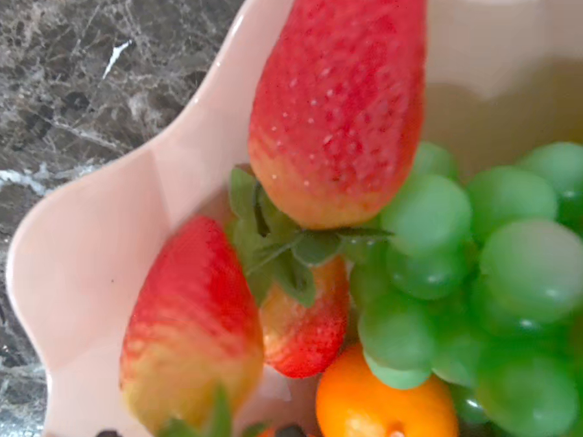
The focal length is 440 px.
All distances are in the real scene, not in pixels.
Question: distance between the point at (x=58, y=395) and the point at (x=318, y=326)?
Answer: 8.2 cm

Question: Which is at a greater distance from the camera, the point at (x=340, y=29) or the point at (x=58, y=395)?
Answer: The point at (x=58, y=395)

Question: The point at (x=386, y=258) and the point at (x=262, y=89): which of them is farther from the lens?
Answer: The point at (x=386, y=258)

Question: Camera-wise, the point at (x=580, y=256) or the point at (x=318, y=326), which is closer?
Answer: The point at (x=580, y=256)

